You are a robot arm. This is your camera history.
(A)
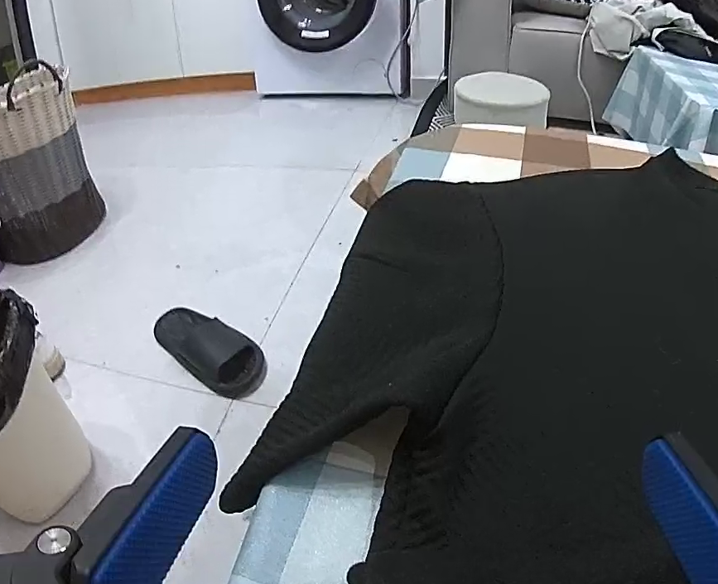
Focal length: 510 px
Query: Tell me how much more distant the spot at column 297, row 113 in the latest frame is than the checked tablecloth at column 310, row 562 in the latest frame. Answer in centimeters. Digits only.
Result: 163.1
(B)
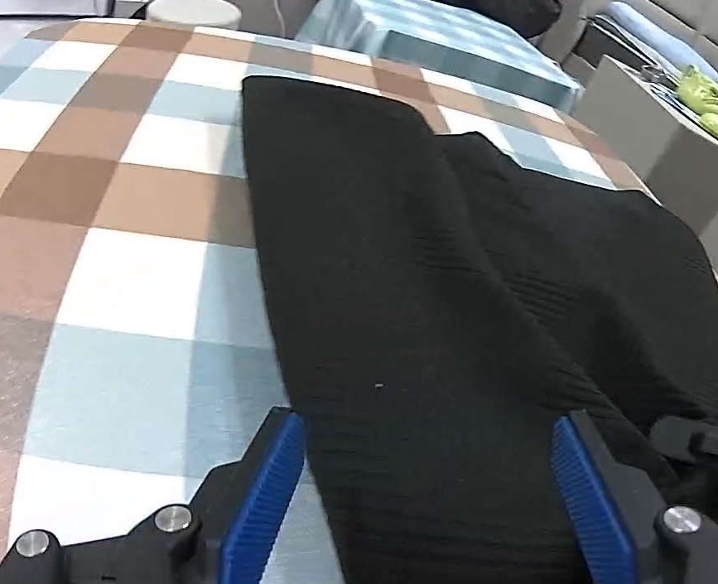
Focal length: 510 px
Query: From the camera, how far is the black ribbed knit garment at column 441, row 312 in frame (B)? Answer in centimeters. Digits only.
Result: 22.6
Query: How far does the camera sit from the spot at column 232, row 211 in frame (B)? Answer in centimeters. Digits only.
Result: 28.2
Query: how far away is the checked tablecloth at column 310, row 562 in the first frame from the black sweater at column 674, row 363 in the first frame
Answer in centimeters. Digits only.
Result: 22.2
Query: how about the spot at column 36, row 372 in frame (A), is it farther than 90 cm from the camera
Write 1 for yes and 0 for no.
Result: 0
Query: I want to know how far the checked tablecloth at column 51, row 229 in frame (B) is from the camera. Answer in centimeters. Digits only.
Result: 23.0
